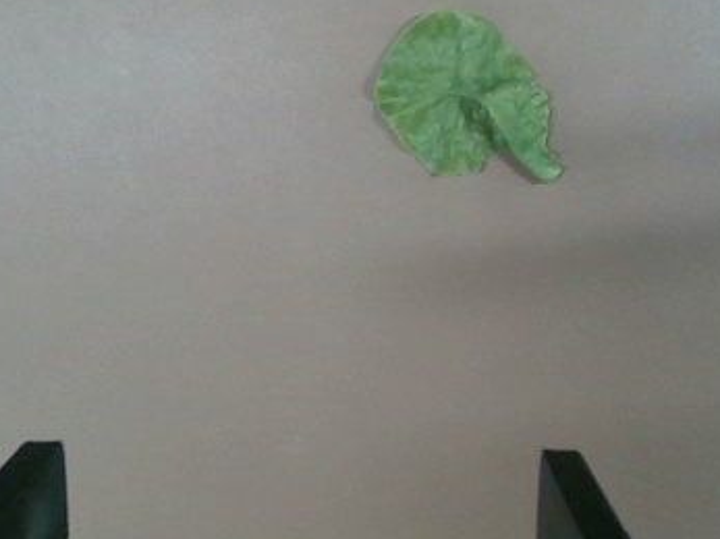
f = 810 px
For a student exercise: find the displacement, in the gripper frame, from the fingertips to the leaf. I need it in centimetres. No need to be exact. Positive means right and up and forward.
(+9, +9, +42)
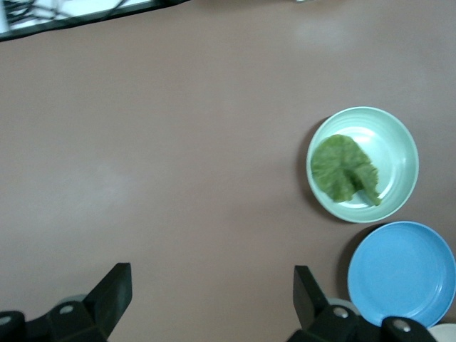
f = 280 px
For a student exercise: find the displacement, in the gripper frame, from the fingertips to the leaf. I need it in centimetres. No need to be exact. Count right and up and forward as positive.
(+21, +4, +32)
